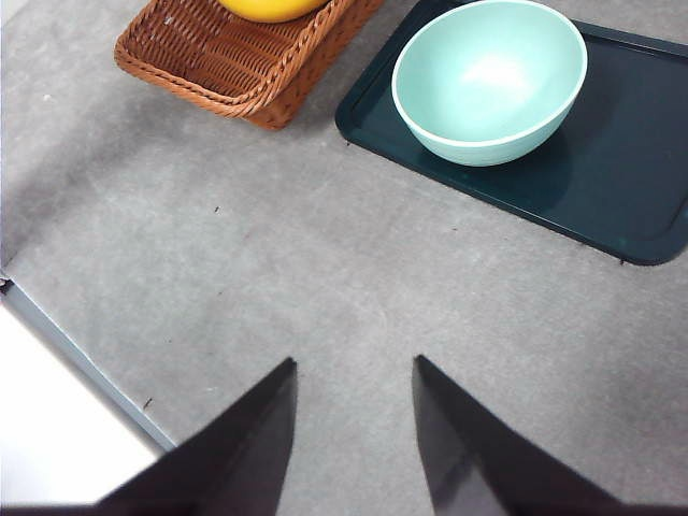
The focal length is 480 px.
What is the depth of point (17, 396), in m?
0.386
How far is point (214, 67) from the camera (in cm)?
47.2
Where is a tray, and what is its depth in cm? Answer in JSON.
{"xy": [605, 183], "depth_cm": 31.6}
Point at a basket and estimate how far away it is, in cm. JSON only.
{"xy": [240, 69], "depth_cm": 46.0}
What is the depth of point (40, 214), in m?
0.468
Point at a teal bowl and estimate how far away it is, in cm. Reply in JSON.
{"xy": [488, 80], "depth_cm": 36.8}
